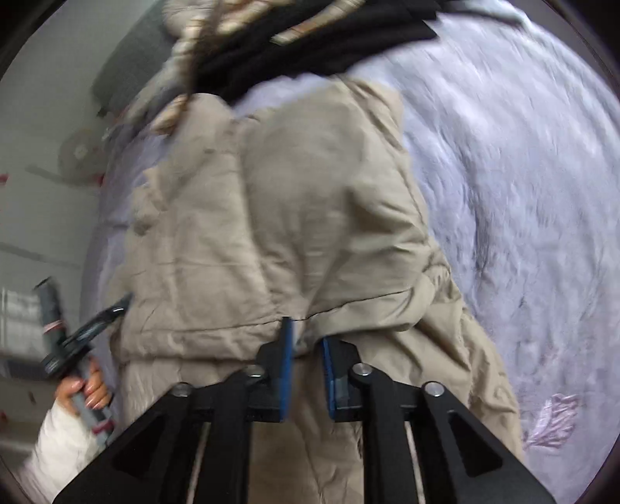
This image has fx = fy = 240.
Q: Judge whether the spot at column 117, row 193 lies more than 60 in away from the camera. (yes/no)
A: no
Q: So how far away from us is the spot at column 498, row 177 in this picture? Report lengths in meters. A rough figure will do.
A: roughly 0.11 m
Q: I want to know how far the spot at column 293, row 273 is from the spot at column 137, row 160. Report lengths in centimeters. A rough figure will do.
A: roughly 85 cm
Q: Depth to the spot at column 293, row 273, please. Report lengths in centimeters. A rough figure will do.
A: roughly 13 cm
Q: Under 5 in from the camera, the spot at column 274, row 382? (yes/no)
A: yes
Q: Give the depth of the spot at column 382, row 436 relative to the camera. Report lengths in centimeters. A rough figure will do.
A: roughly 5 cm
